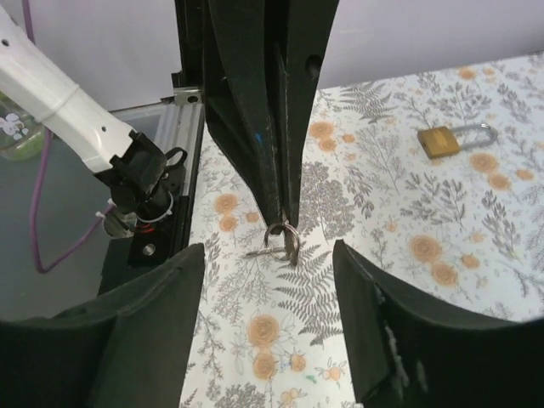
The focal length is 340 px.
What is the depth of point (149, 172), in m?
0.456
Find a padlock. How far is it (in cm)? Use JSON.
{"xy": [439, 142], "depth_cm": 52.1}
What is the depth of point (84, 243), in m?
0.553
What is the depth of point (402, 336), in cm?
7.2
